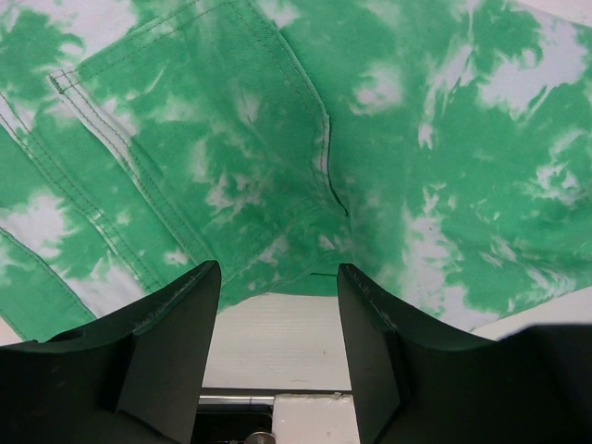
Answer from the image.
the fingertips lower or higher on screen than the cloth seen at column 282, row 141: Lower.
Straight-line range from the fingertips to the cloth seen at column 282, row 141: 2.6 in.
